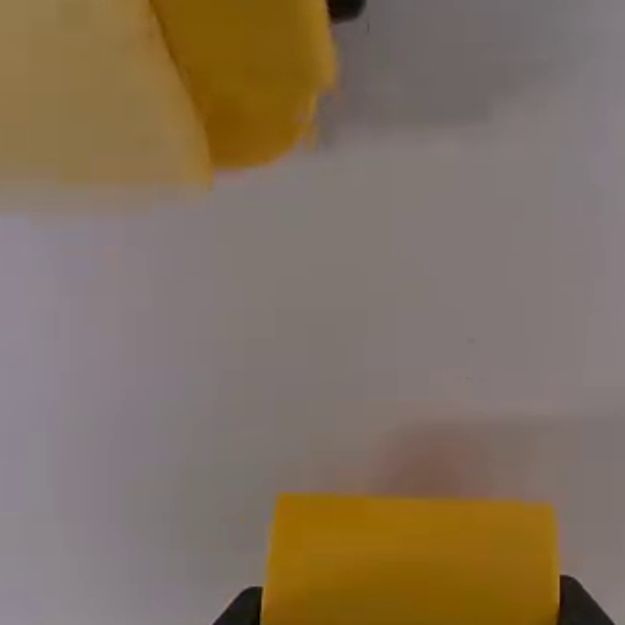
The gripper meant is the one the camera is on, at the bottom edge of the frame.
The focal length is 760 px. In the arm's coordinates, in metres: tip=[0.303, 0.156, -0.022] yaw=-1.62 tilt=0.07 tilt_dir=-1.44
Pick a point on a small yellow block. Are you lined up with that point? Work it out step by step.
Small yellow block: at (410, 579)
Going straight down, the gripper lands at: (405, 623)
Gap right in the picture ≈ -0.001 m
Gap up in the picture ≈ 0.016 m
Picture right, in the arm's axes = (cos(yaw), sin(yaw)) = (cos(-1.62), sin(-1.62)) = (-0.049, -0.999)
Picture up, in the arm's axes = (-sin(yaw), cos(yaw)) = (0.999, -0.049)
Move = gap right * picture right + gap up * picture up = -0.001 * (-0.049, -0.999) + 0.016 * (0.999, -0.049) = (0.016, 0.000) m
New position = tip + move = (0.303, 0.156) + (0.016, 0.000) = (0.319, 0.156) m
Distance to move = sqrt(0.016^2 + 0.000^2) = 0.016 m
Lined up (within 0.02 m)? 0.016 < 0.02, so yes
